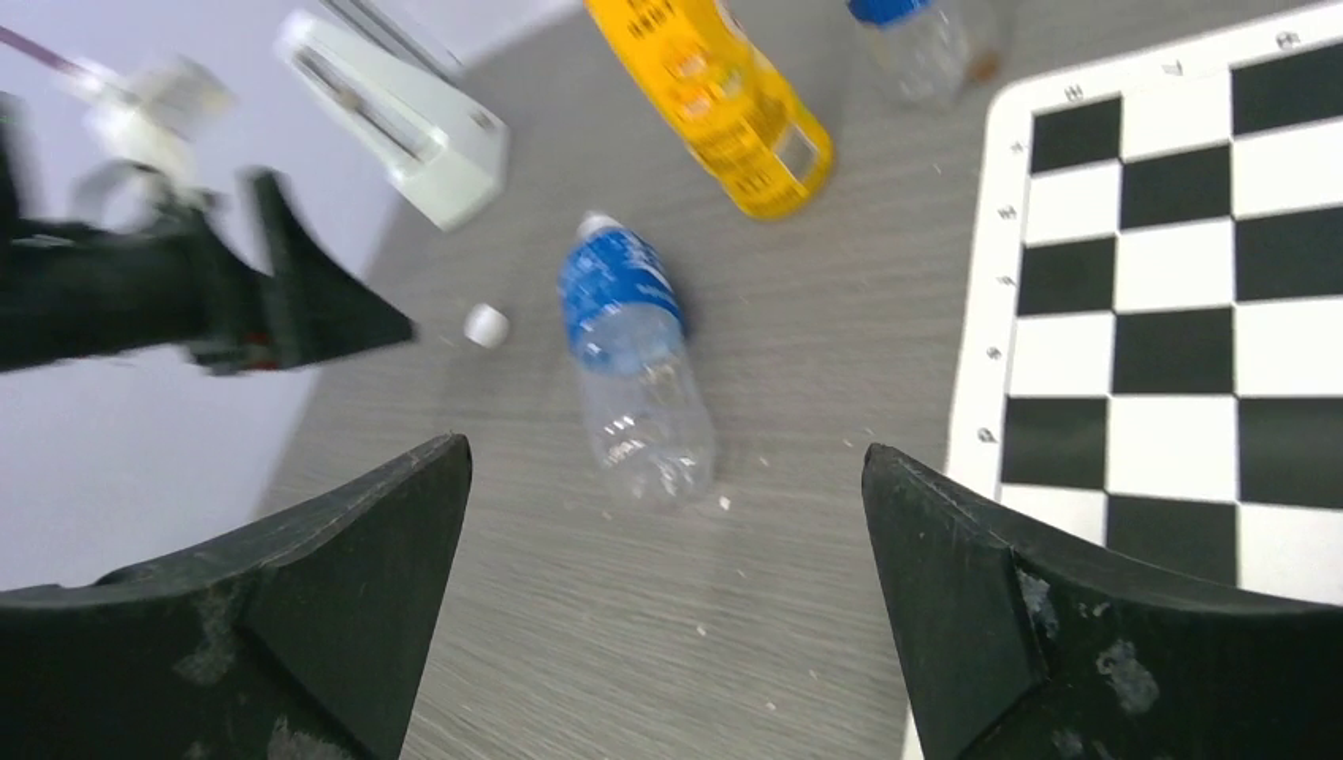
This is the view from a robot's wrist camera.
**depth check: moving the white cap @ column 486, row 323 to the bottle @ column 645, row 415, does it go closer to the camera or farther from it?**
Closer

**Considering the gripper fingers open to 1 inch, is the bottle @ column 645, row 415 narrow enough to fit between them? Reply YES or NO.**
NO

